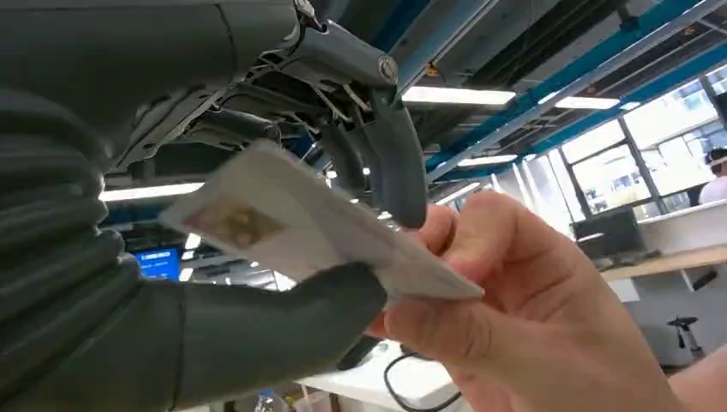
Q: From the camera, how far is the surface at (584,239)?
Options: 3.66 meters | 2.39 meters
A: 2.39 meters
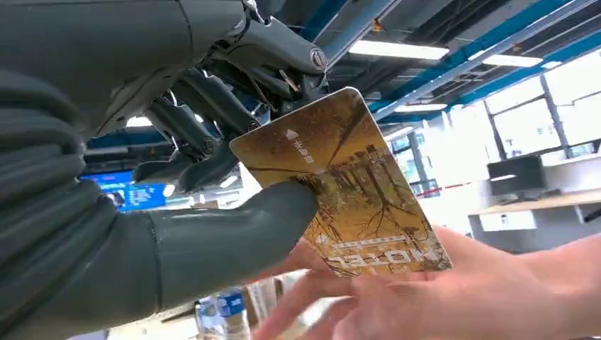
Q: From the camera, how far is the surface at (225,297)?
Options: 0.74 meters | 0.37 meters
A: 0.74 meters
